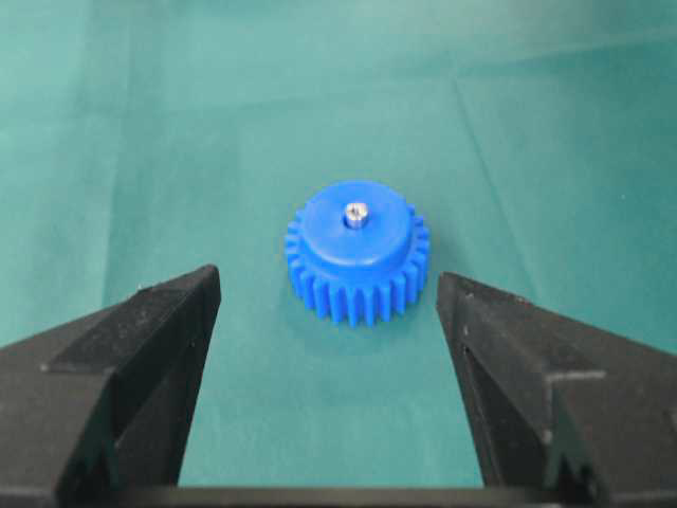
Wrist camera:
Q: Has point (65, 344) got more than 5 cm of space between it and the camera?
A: yes
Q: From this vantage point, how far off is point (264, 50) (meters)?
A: 0.529 m
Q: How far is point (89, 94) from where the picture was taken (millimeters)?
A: 510 mm
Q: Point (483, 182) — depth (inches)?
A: 17.0 in
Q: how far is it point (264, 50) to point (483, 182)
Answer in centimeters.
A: 21.0 cm
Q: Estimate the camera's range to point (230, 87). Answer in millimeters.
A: 505 mm
